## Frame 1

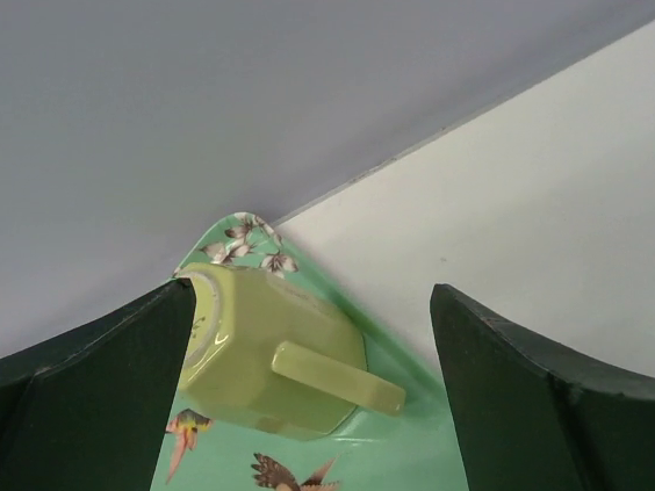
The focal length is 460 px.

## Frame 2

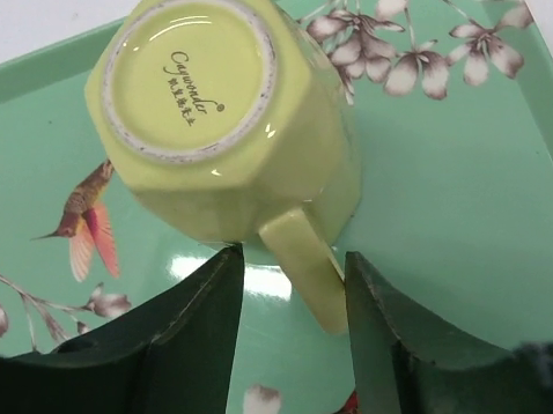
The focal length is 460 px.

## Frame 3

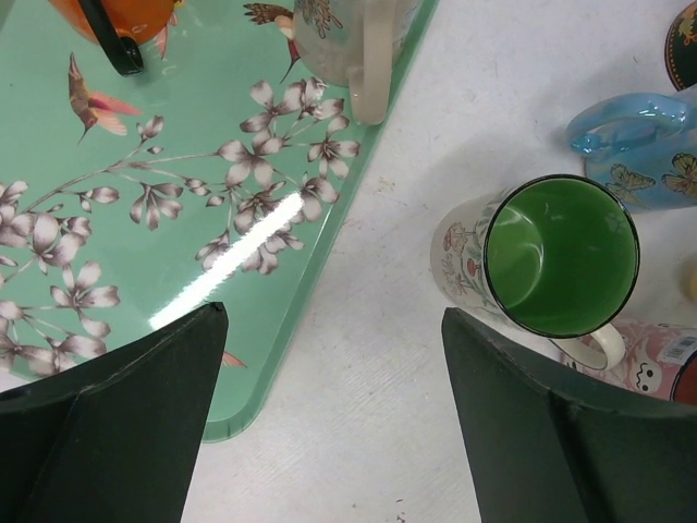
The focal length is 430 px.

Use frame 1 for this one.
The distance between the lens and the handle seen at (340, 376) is 21cm.
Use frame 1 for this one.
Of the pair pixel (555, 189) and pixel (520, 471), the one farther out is pixel (555, 189).
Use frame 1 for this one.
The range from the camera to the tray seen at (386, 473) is 24cm.
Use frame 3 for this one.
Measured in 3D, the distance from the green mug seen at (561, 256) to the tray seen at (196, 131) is 30cm.
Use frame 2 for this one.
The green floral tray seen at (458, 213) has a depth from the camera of 20cm.
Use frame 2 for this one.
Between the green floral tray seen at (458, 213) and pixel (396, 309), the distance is 13cm.
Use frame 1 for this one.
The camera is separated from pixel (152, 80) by 27cm.
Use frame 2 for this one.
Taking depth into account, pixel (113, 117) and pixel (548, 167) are 19cm apart.
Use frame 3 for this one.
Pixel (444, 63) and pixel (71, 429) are 38cm apart.
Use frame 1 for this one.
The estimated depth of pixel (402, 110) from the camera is 32cm.
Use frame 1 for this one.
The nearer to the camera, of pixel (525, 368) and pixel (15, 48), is pixel (525, 368).
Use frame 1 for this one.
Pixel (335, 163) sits 35cm from the camera.
